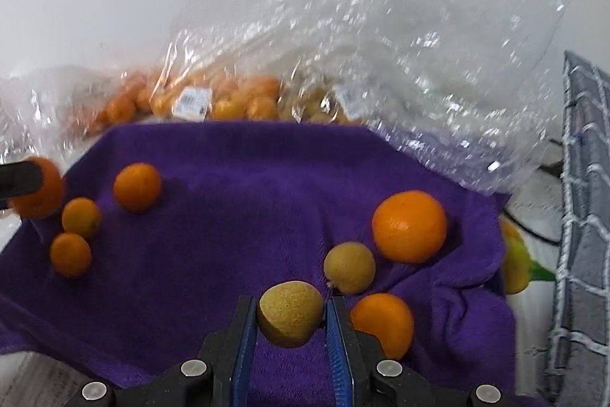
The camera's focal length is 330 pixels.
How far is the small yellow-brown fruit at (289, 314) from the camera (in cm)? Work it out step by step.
True size ~ 2.5 cm
Opposite edges: (287, 348), (292, 281)
Apparent size = sqrt((292 - 287)**2 + (348 - 281)**2) = 67 px
Depth = focal length * true size / apparent size = 330 * 2.5 / 67 = 12.3 cm
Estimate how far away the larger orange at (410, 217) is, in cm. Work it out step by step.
True size ~ 4.0 cm
Opposite edges: (410, 190), (410, 263)
Apparent size = 263 - 190 = 73 px
Depth = focal length * true size / apparent size = 330 * 4.0 / 73 = 18.1 cm
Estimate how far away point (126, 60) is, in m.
0.43
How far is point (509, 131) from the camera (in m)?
0.18
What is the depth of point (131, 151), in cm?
28.4
